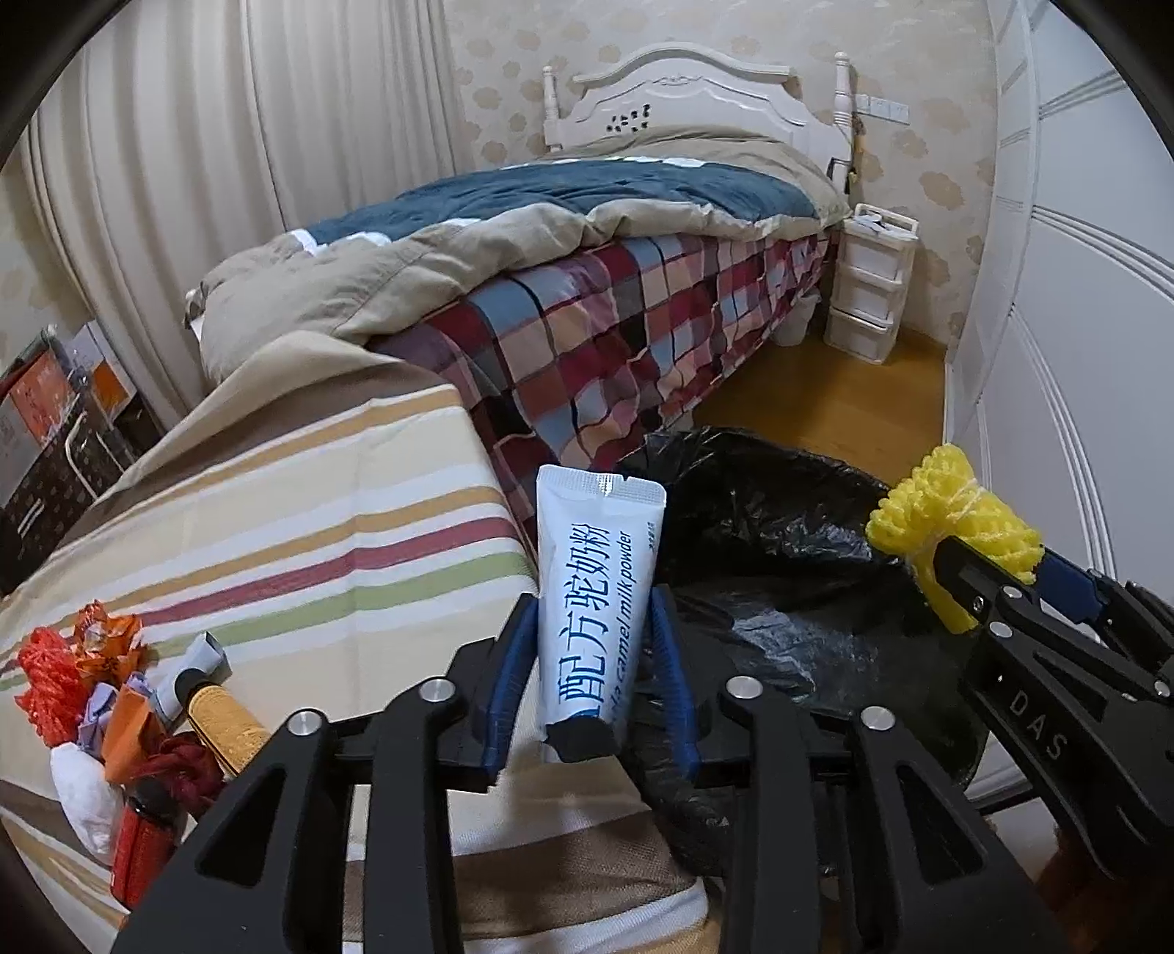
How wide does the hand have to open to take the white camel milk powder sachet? About 2.4 cm.
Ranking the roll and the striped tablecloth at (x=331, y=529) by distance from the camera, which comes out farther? The striped tablecloth.
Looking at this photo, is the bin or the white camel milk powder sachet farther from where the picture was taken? The bin.
